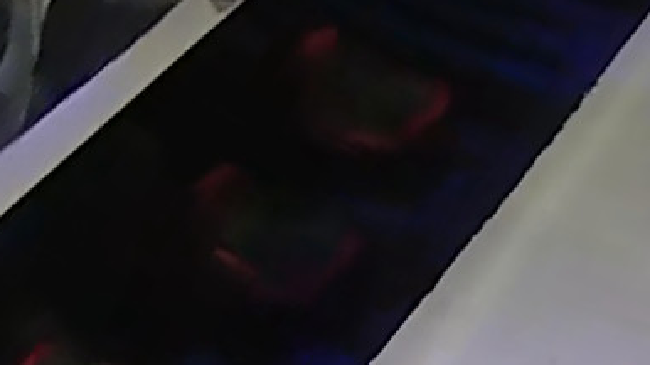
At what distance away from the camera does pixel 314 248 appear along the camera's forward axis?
0.571 m

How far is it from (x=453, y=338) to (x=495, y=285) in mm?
36

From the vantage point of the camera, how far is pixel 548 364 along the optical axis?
496 millimetres

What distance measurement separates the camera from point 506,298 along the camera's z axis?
20.29 inches

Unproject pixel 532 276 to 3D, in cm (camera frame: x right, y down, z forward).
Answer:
(10.2, 4.6, 52.0)

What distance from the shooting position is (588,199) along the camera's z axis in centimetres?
54.1

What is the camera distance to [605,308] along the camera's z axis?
51.4 centimetres

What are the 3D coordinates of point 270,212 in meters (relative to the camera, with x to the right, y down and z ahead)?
(-0.028, 0.016, 0.566)

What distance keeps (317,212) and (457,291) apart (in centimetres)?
9.5

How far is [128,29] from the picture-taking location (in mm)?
1071

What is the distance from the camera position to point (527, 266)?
522 millimetres

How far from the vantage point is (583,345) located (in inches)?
19.74

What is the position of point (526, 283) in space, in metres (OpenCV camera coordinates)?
(0.098, 0.050, 0.519)

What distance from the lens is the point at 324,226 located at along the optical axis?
0.571 metres
